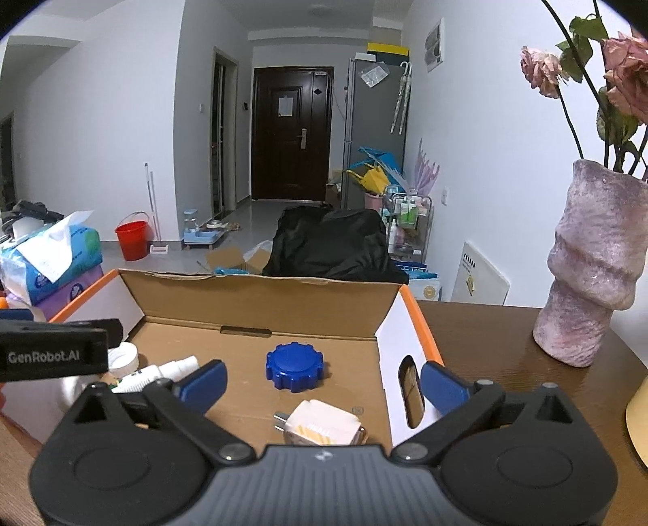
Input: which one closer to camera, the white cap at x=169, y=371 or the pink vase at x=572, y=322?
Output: Pretty sure it's the white cap.
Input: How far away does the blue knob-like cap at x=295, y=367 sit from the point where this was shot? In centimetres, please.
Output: The blue knob-like cap at x=295, y=367 sits about 25.3 cm away.
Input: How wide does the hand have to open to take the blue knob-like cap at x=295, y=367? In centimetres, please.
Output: roughly 5.0 cm
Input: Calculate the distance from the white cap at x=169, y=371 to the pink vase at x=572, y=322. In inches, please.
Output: My estimate is 16.8 in.
